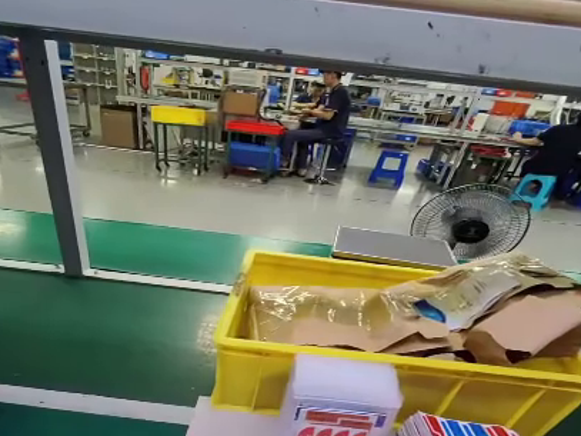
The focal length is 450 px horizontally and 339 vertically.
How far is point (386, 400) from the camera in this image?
16.95 inches

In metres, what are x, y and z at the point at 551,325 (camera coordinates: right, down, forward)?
(0.302, 0.162, 0.520)

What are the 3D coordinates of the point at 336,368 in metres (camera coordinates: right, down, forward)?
(0.053, 0.213, 0.464)

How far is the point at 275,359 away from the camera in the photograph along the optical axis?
51.7 cm

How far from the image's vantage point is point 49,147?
2.675ft

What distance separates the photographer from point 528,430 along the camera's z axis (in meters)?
0.568

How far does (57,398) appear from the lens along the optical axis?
50.9cm

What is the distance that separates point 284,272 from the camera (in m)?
0.772

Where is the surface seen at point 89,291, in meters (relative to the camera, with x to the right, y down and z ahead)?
(-0.402, 0.187, 0.870)

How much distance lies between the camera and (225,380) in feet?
1.722

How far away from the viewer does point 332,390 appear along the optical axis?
431mm

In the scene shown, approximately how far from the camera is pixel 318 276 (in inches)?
30.37
